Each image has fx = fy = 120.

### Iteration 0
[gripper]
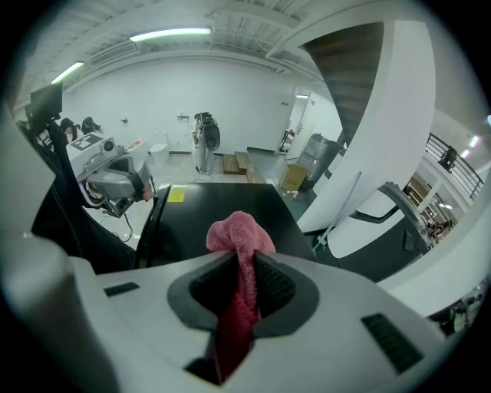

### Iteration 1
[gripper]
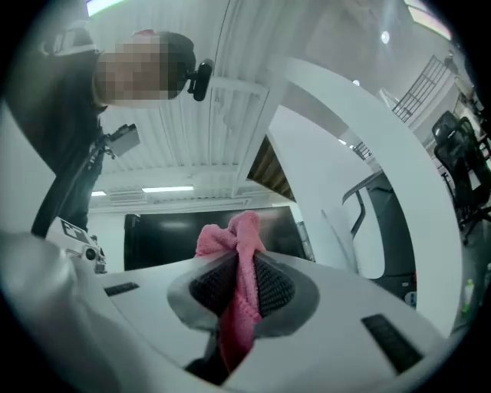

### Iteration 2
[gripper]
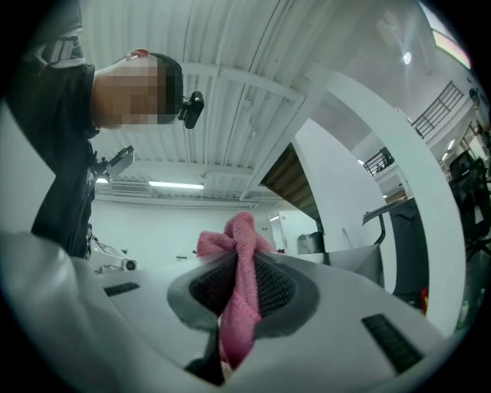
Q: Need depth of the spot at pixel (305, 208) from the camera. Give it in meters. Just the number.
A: 2.858
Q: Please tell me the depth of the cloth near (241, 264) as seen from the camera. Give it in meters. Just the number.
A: 0.094
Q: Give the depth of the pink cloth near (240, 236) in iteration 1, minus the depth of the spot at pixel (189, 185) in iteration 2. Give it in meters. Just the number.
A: -2.268
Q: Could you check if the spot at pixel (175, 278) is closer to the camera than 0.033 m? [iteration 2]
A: no
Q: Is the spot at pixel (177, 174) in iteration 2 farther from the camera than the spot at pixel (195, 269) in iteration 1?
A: yes
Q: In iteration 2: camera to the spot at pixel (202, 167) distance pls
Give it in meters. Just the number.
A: 2.303
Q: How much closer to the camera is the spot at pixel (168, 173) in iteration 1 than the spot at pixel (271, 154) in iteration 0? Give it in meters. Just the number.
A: 1.372
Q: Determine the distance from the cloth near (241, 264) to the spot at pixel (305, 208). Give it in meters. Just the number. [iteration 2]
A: 3.213
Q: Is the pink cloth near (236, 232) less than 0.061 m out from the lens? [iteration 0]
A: no
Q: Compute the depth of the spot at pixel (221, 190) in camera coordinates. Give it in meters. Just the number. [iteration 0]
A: 0.351
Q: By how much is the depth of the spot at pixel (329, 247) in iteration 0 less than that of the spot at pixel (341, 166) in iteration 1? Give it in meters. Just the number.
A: 0.833
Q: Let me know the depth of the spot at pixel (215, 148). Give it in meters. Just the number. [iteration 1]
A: 2.173
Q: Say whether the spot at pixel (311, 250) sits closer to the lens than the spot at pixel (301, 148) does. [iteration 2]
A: no
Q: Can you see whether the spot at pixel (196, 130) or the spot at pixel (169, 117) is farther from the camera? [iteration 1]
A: spot at pixel (196, 130)
